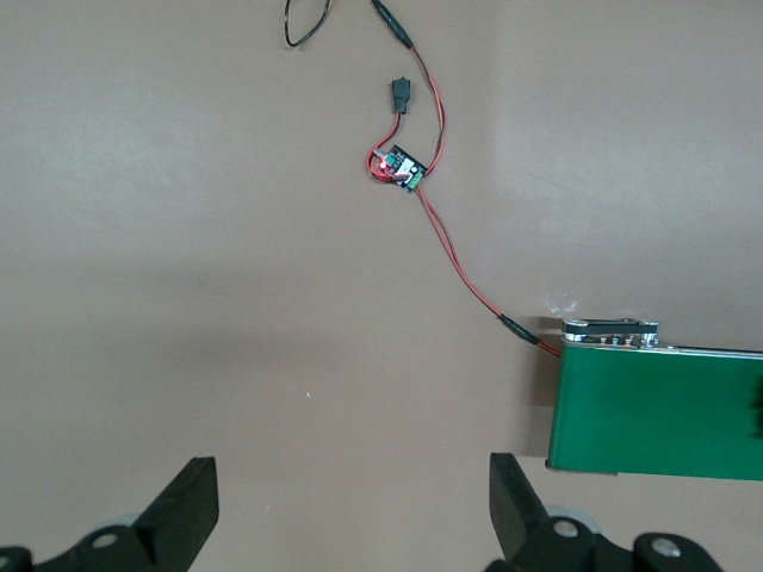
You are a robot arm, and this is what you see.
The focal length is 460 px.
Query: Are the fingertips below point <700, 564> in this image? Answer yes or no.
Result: no
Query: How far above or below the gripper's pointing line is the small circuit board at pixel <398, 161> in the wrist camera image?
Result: 18.1 cm up
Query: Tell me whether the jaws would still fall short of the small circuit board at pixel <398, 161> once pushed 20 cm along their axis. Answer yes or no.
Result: yes
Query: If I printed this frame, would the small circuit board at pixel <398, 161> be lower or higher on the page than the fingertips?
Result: higher
